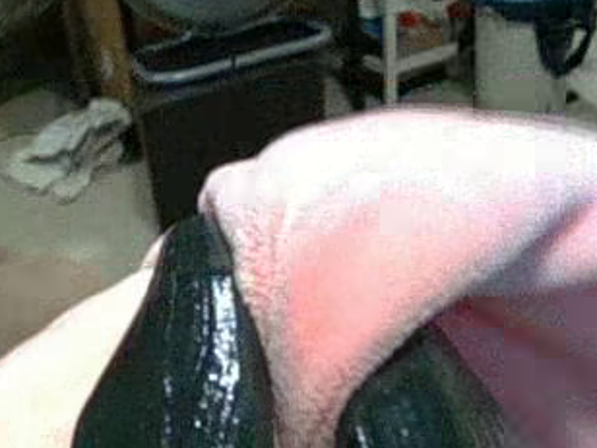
[request] Find the distance between the point at (280, 152) and the camera.
(A) 8.9 centimeters (B) 4.0 centimeters (C) 6.0 centimeters (D) 2.7 centimeters
[reply] A
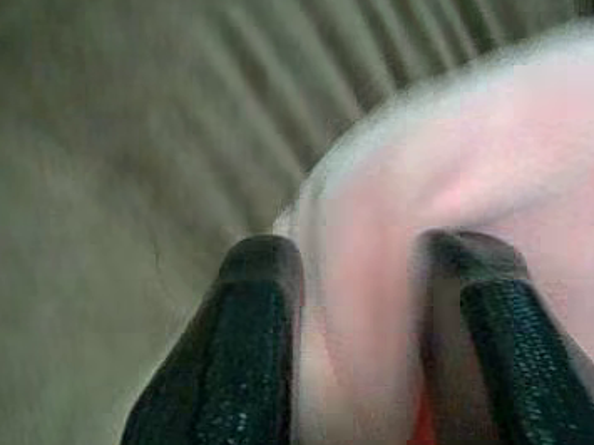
[request] Find the distance between the point at (442, 25) and the camera.
(A) 22.7 centimeters (B) 45.8 centimeters
[reply] B
